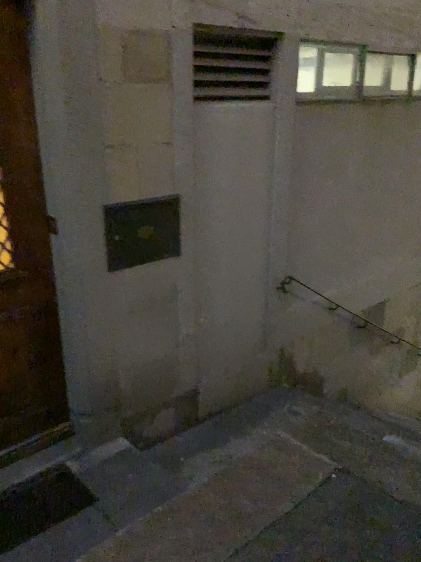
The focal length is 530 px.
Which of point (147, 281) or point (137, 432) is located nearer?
point (147, 281)

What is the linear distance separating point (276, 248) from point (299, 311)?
63cm

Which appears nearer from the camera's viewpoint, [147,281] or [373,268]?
[147,281]

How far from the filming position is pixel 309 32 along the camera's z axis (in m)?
3.28

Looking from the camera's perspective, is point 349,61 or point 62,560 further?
point 349,61

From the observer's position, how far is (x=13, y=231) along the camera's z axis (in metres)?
2.50

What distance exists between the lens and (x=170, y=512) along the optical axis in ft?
5.99

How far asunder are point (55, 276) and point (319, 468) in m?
1.57

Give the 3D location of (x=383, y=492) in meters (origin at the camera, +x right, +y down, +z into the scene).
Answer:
(0.64, 0.78, 1.95)

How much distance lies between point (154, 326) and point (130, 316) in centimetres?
20

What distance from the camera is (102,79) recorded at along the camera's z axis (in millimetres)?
2431

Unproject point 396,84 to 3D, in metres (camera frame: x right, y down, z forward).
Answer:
(1.42, -1.50, 4.05)

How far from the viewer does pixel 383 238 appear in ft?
15.2

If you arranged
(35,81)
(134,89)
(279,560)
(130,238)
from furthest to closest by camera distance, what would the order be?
(130,238) → (134,89) → (35,81) → (279,560)

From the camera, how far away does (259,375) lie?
3868mm

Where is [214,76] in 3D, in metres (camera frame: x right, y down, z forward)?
(0.02, -1.14, 2.96)

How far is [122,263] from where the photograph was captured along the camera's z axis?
2.79 meters

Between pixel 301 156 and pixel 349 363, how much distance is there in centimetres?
200

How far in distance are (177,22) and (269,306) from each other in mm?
1902

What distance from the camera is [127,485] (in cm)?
269

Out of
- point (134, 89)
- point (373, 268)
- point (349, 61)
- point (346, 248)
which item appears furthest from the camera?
point (373, 268)

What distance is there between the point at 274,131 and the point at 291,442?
1.94 meters

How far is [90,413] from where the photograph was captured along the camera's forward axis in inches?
114
